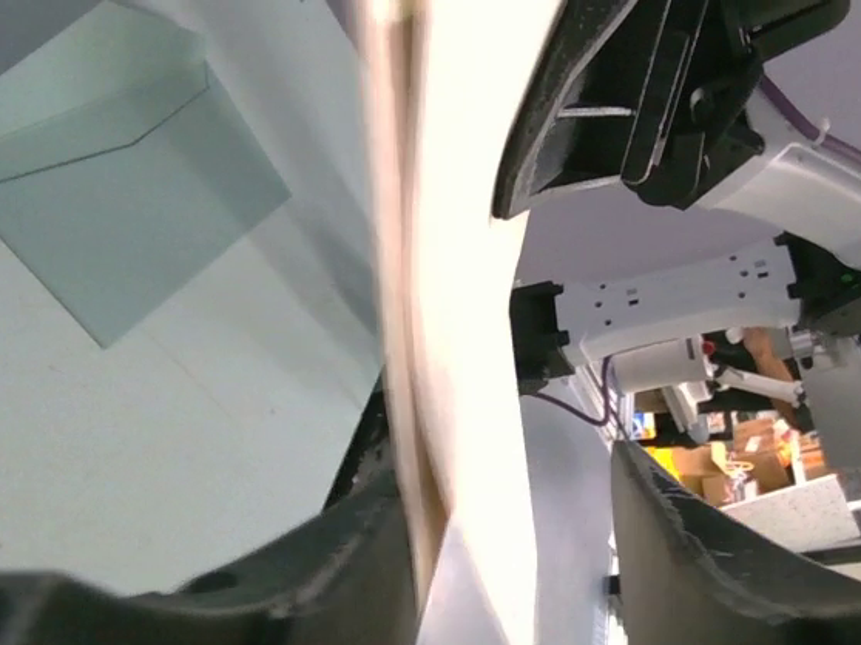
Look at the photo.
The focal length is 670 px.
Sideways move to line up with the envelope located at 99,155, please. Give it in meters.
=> Taken left-right from the claw, the envelope located at 99,155 is located 0.25 meters to the left.
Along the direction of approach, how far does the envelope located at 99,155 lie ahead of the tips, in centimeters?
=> The envelope located at 99,155 lies ahead of the gripper tips, along the gripper axis, by 26 centimeters.
